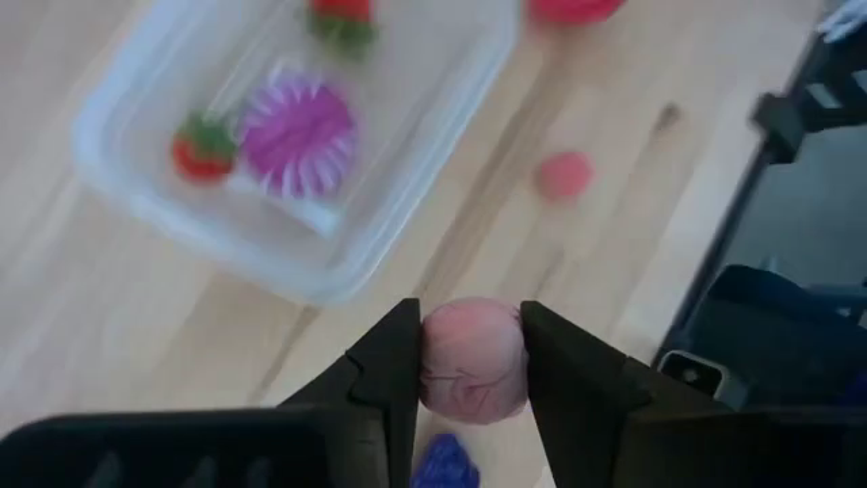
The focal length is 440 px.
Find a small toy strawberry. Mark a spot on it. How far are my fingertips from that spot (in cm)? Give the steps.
Where the fingertips would meet: pixel (477, 324), depth ≈ 11.0 cm
Small toy strawberry: pixel (203, 147), depth ≈ 19.6 cm
Forward = object depth − fingertip depth = 19.6 − 11.0 = 8.6 cm
Right of the fingertips ≈ -11.5 cm
Down from the fingertips ≈ -6.4 cm
Total distance = √(forward² + right² + down²) = √(8.6² + (-11.5)² + (-6.4)²) = 15.7 cm
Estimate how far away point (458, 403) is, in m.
0.090
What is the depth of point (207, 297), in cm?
21.7
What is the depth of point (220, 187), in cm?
21.6
